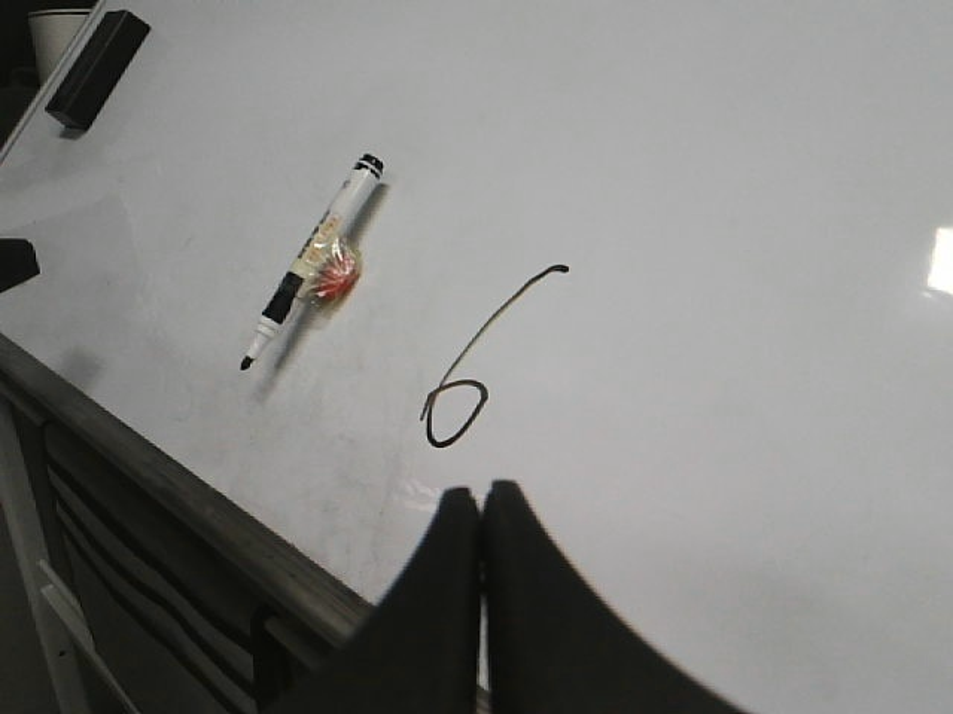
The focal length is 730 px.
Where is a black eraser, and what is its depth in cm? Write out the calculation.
Position in the image: (99, 67)
Endpoints: (77, 58), (117, 82)
Apparent span = √((117 − 77)² + (82 − 58)²) = 47 px
Real span ≈ 4.8 cm
Depth = focal length × real span ÷ apparent span = 730 × 4.8 ÷ 47 = 74.6 cm
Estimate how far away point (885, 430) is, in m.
0.236
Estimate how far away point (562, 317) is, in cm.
32.2
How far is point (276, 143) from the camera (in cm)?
51.6
